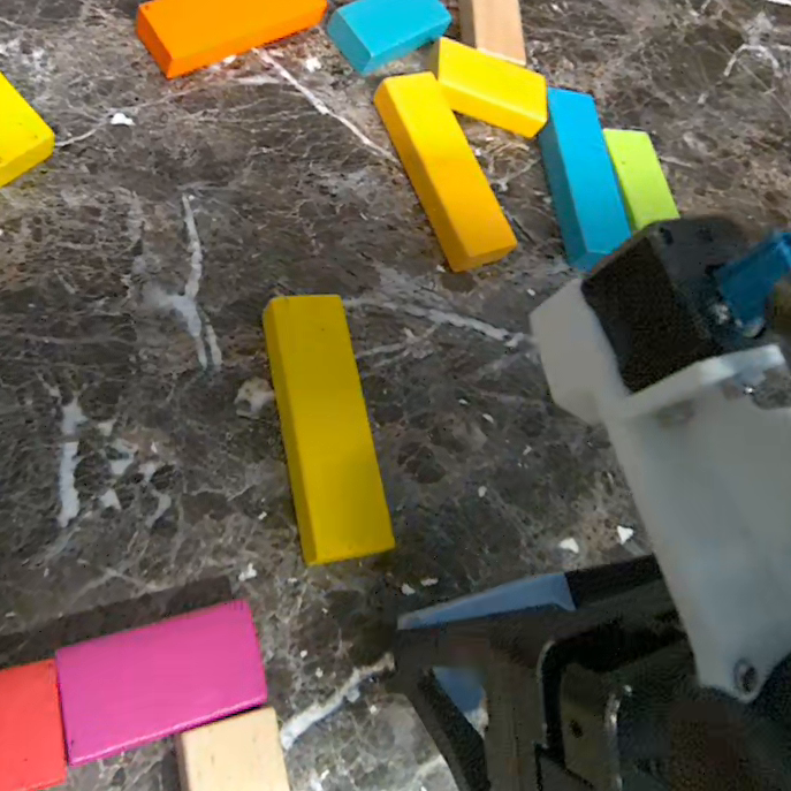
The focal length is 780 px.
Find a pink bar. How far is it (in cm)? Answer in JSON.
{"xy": [144, 683], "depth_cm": 22.6}
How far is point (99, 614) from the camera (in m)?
0.243
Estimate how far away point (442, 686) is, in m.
0.232
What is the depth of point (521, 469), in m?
0.315
